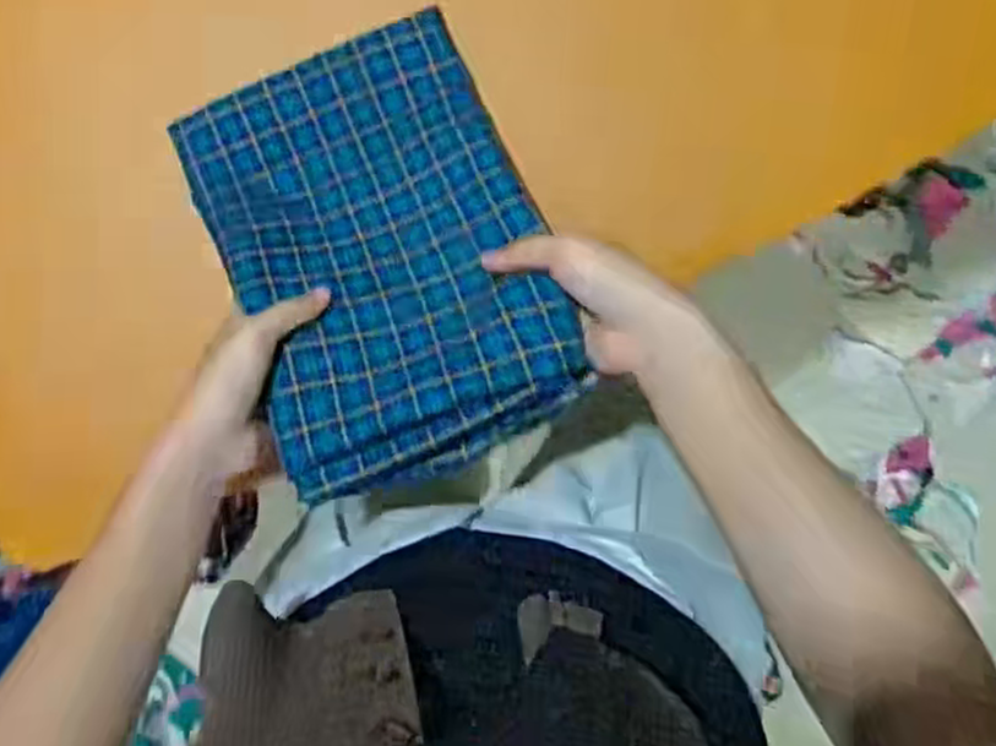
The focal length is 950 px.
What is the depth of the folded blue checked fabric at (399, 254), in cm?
54.8
